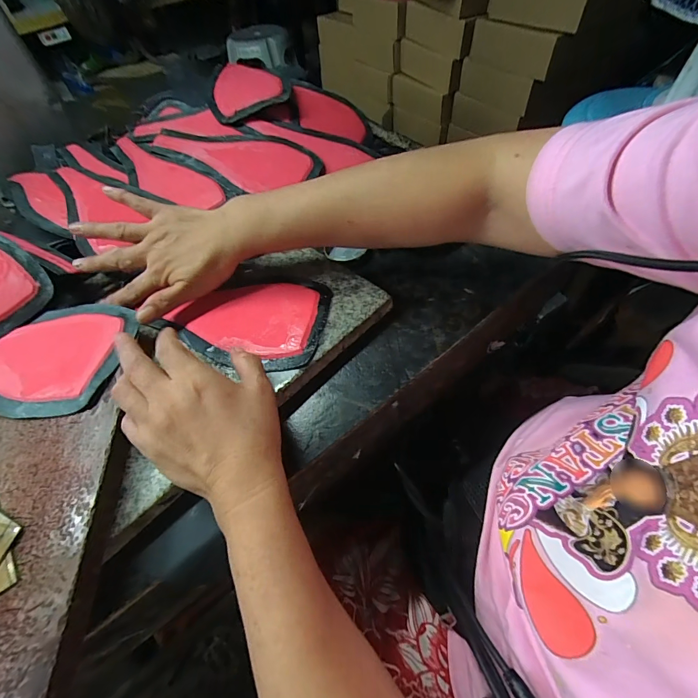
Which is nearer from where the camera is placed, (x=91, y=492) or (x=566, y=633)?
(x=566, y=633)

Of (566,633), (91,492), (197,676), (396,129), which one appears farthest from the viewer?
(396,129)

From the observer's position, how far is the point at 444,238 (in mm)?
316

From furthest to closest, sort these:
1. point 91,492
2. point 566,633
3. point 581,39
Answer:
point 581,39
point 91,492
point 566,633

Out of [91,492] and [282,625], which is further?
[91,492]

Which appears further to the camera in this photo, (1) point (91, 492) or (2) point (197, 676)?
(2) point (197, 676)

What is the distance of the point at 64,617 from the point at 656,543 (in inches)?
12.62

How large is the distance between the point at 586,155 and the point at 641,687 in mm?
264

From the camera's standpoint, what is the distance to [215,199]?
0.433 m

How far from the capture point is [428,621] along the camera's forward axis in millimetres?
342

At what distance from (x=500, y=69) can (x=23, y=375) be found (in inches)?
40.12

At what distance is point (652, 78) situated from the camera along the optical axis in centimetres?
72.6

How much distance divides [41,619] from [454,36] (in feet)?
3.728

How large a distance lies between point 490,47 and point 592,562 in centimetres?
98.4

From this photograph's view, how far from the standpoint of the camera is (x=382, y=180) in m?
0.285

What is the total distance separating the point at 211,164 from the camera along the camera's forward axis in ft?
1.528

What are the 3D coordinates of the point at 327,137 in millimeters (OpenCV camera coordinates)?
(-29, -291, 500)

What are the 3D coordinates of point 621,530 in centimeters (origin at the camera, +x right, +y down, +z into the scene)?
(16.4, 11.0, 21.9)

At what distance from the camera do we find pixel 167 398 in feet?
0.799

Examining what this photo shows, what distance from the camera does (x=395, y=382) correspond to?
12.20 inches

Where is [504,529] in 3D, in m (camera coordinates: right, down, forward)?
(0.111, 0.129, 0.259)

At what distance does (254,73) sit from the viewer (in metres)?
0.532

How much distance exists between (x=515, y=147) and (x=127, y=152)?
484 millimetres
